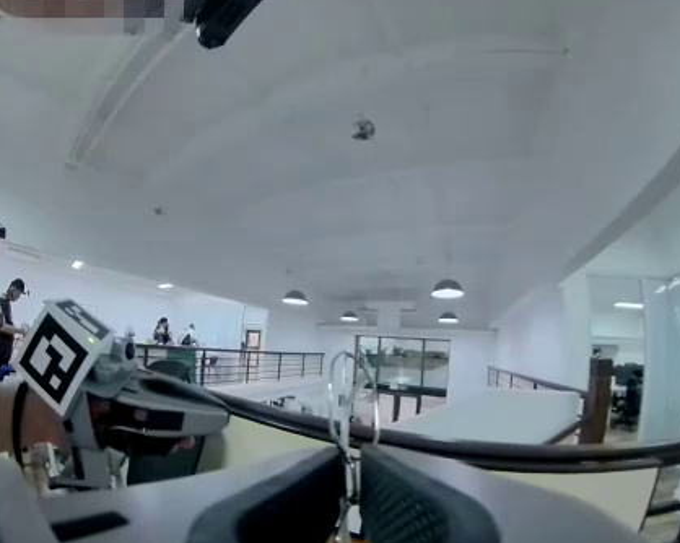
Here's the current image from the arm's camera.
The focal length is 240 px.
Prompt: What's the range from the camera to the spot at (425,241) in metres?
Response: 4.61 metres

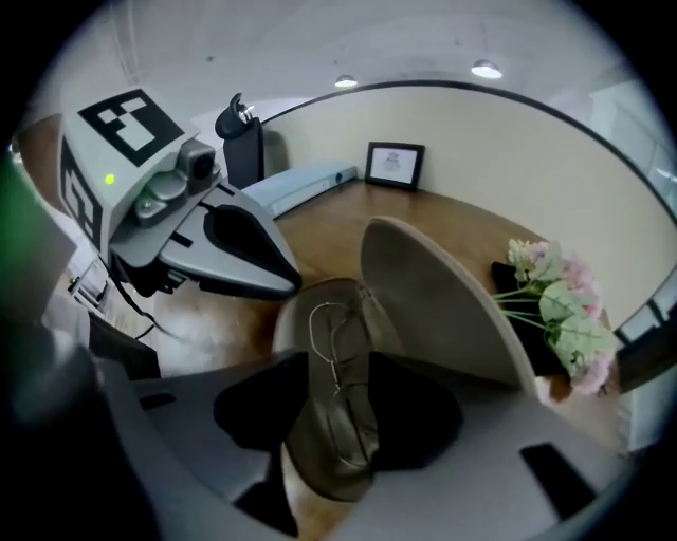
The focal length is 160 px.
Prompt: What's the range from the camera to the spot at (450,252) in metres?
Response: 0.21 metres

